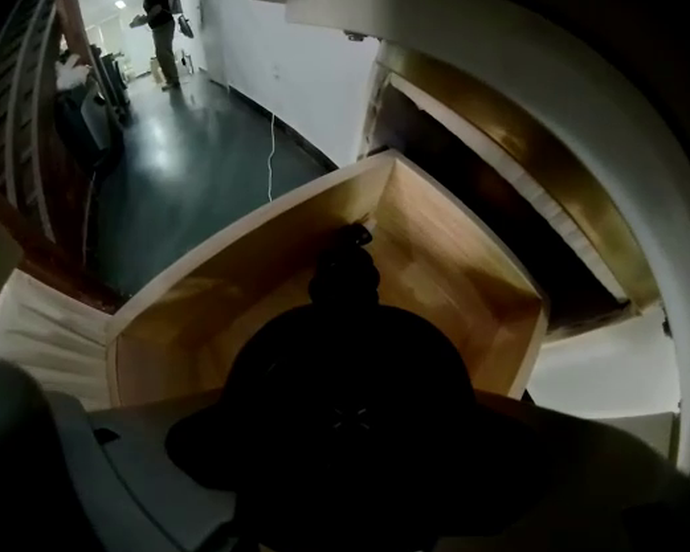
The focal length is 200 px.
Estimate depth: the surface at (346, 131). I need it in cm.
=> 81
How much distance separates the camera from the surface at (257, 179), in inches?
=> 42
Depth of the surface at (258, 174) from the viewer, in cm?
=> 108
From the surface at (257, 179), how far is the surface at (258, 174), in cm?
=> 5
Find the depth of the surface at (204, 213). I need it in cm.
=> 95
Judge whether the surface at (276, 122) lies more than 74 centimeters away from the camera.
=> Yep
